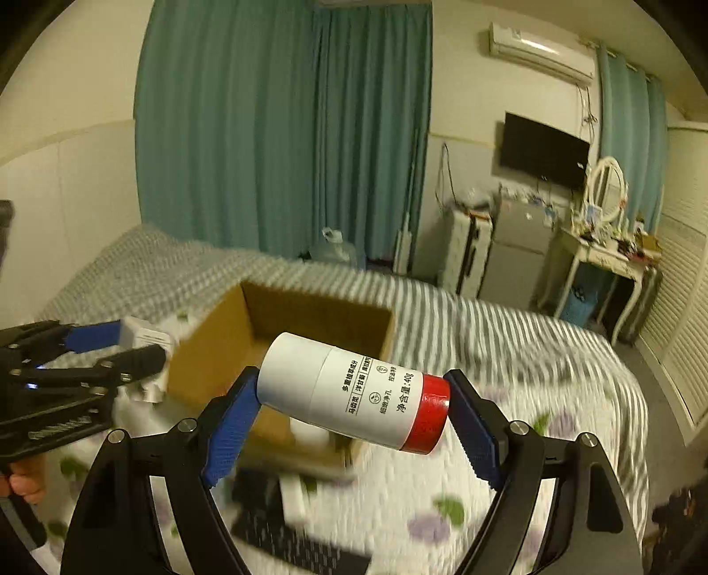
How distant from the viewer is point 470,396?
8.9 centimetres

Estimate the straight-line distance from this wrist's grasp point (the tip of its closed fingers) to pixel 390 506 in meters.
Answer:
0.210

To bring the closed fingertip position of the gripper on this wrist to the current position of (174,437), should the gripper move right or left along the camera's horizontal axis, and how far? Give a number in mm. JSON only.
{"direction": "left", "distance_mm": 56}

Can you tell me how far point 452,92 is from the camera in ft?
4.983

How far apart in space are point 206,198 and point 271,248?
0.688 meters

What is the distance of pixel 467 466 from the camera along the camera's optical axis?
0.852ft

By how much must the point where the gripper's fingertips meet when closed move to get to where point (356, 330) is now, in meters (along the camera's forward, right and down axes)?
(0.223, 0.002, 0.007)

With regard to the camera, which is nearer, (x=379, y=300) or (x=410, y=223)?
(x=379, y=300)

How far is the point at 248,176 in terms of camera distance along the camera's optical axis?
1398mm

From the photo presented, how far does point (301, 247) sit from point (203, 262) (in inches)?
65.11

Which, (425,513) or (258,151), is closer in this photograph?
(425,513)

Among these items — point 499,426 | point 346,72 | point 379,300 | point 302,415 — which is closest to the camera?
point 499,426

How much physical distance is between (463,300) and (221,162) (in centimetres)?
132.1

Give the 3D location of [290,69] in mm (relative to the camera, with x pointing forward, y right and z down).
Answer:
(1374, -446, -1591)

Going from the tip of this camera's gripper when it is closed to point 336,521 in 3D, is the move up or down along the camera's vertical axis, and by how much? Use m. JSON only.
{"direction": "down", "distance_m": 0.195}

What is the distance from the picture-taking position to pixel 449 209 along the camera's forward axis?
181.2 centimetres

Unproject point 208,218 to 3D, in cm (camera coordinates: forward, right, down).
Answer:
(121.9, -74.8, -40.6)

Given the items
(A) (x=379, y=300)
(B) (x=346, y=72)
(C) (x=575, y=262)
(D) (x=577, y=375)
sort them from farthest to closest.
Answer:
(B) (x=346, y=72) → (C) (x=575, y=262) → (A) (x=379, y=300) → (D) (x=577, y=375)

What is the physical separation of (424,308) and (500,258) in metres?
1.412

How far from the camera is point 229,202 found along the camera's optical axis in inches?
51.77

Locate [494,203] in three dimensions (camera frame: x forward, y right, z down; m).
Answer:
(1.520, 0.906, -0.606)

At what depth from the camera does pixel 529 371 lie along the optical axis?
0.336m

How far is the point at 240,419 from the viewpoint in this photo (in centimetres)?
8.6

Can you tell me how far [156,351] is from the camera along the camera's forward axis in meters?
0.136

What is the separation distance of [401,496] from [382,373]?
229mm

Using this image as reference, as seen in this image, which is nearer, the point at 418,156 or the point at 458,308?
the point at 458,308

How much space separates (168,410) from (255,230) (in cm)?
146.6
